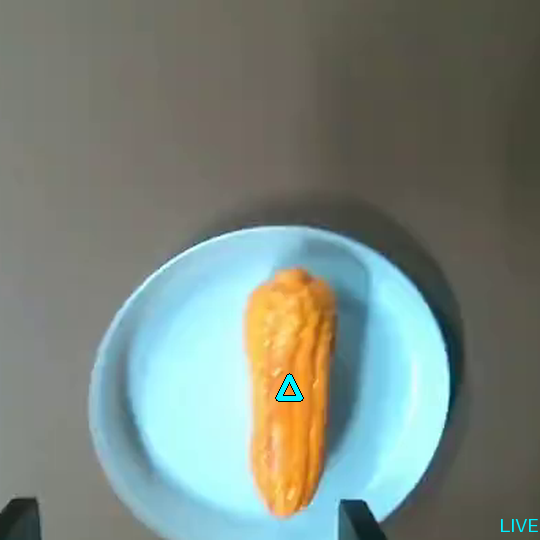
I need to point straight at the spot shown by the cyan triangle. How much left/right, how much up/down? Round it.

Roughly 4cm to the right and 1cm up.

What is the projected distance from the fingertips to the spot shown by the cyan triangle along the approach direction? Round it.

9cm ahead.

